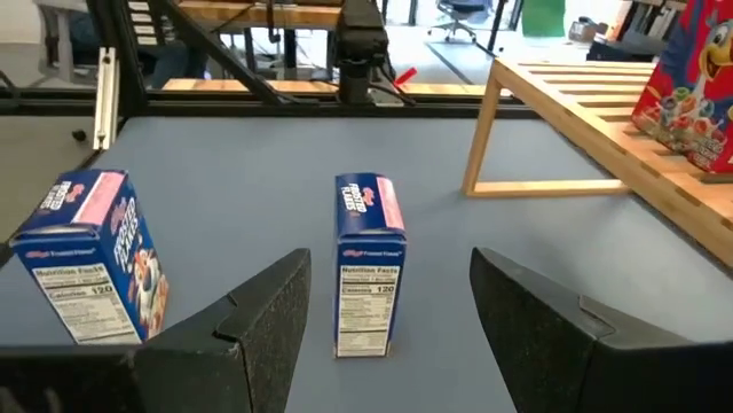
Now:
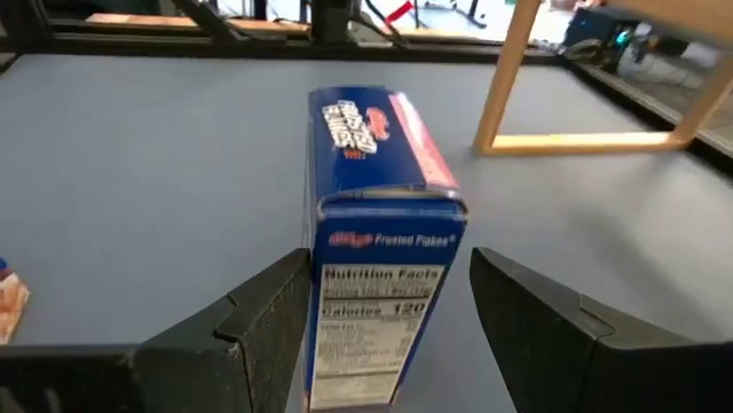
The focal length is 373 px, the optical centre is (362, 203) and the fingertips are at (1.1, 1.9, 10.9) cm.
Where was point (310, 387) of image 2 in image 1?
[337, 338]
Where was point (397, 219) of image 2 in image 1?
[374, 244]
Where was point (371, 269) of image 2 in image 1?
[364, 267]
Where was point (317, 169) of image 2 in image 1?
[339, 219]
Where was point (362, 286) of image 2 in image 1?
[360, 276]
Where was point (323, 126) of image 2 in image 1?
[341, 198]
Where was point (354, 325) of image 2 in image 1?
[358, 298]
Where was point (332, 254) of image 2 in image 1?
[345, 260]
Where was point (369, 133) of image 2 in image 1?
[363, 202]
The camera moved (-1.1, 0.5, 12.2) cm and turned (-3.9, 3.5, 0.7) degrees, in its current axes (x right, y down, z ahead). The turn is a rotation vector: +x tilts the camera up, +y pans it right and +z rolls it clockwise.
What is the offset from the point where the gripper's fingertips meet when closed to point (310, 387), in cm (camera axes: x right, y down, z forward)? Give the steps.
Match in image 1: (337, 338)
Lens distortion: small
Without the rotation = (337, 338) rotated by (3.9, -3.5, -0.7) degrees = (316, 311)
Parallax in y = 311 − 387 = -76 px
Pixels from centre = 311 − 203 = 108 px
Depth = (focal length × move down − pixels from centre × move ahead) / parallax = (373 × 0.5 − 108 × 12.2) / (-76) = (186.5 − 1317.6) / (-76) = -1131.1 / (-76) = 14.9 cm
Right of the camera = (x − centre x) × depth / focal length = (310 − 362) × 14.9 / 373 = -2.1 cm
Down from the camera = (y − centre y) × depth / focal length = (387 − 203) × 14.9 / 373 = 7.4 cm
Offset = (right, down, depth) − fingertips = (-2.1, 7.4, 14.9) − (1.1, 1.9, 10.9) = (-3.2, 5.5, 4.0) cm
Is that point where the fingertips would close? no
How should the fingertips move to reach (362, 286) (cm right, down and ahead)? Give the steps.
Match in image 1: (360, 276)
Lens distortion: small
Without the rotation = (360, 276) rotated by (3.9, -3.5, -0.7) degrees = (338, 250)
Parallax in y = 250 − 286 = -36 px
Pixels from centre = 250 − 203 = 47 px
Depth = (focal length × move down − pixels from centre × move ahead) / parallax = (373 × 0.5 − 47 × 12.2) / (-36) = (186.5 − 573.4) / (-36) = -386.9 / (-36) = 10.7 cm
Right of the camera = (x − centre x) × depth / focal length = (362 − 362) × 10.7 / 373 = 0.0 cm
Down from the camera = (y − centre y) × depth / focal length = (286 − 203) × 10.7 / 373 = 2.4 cm
Offset = (right, down, depth) − fingertips = (0.0, 2.4, 10.7) − (1.1, 1.9, 10.9) = (-1.1, 0.5, -0.2) cm
Is that point where the fingertips would close? yes
